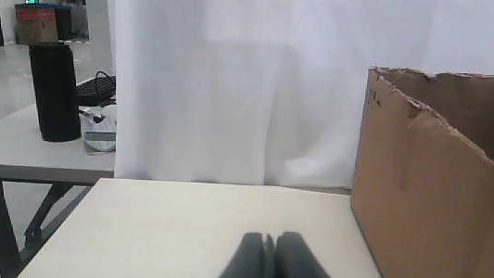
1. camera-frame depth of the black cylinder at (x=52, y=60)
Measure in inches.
Around 36.4 in
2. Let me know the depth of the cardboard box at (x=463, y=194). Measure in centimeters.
Around 31.7 cm
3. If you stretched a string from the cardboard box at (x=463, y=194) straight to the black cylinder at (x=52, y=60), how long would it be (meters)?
Around 0.872 m
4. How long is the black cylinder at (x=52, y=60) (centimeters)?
Around 19.9 cm
